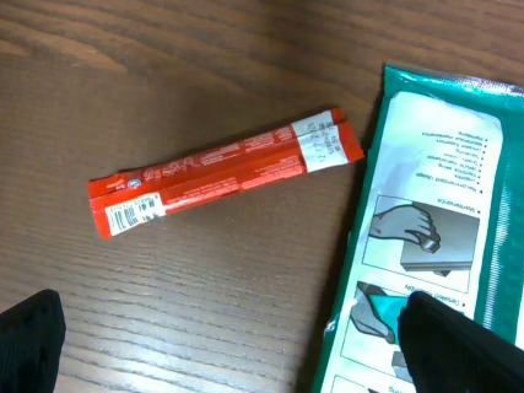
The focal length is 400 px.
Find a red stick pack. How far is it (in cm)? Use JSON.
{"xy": [136, 195], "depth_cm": 22.9}
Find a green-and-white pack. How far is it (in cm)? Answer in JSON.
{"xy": [486, 222], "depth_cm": 19.9}
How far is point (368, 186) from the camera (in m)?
0.220
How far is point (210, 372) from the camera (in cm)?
22.6
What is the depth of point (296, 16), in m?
0.248
